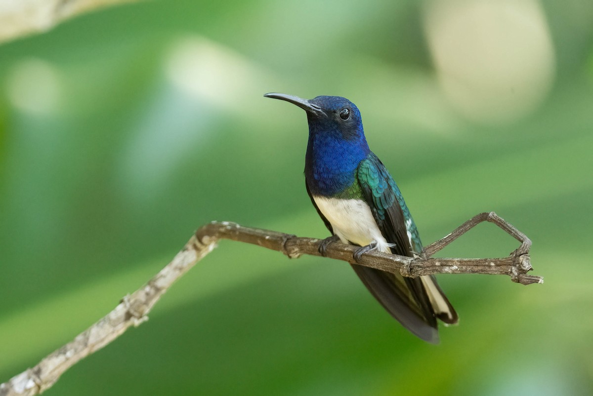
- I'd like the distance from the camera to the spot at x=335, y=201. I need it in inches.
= 11.5
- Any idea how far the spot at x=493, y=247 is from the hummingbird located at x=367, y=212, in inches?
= 5.1
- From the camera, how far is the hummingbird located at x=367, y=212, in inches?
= 11.7
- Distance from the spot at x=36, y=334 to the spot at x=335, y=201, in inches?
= 7.4
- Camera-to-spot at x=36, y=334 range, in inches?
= 16.0
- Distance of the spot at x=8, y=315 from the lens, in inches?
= 16.0
